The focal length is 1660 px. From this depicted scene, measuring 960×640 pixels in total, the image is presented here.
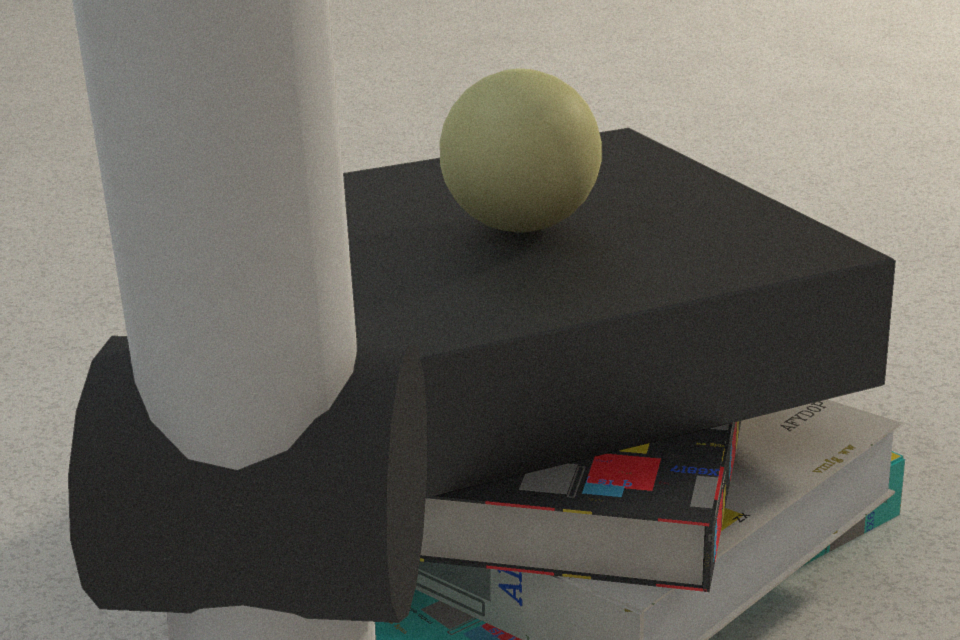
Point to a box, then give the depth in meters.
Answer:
[610, 310], 0.521 meters

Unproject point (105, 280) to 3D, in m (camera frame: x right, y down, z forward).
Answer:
(-0.202, -0.021, 0.896)

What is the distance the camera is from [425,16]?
1.47 m

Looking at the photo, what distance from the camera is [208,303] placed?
34.6cm

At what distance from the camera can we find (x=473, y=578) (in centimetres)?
53.9

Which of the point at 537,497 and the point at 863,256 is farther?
the point at 863,256

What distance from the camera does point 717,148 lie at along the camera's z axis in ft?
3.60

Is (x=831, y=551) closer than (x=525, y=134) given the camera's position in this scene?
No

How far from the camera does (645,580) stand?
507 millimetres

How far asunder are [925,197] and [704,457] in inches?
20.55

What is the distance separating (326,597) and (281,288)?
0.246ft

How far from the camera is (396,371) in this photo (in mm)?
377

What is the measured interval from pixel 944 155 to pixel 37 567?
2.226 ft

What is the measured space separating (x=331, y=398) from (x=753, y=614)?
0.27 meters

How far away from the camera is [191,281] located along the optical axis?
34.4 cm

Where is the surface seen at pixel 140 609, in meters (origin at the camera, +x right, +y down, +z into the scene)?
(-0.080, 0.068, 0.393)

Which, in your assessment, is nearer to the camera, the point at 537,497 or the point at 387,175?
the point at 537,497

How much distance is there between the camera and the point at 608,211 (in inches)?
23.87
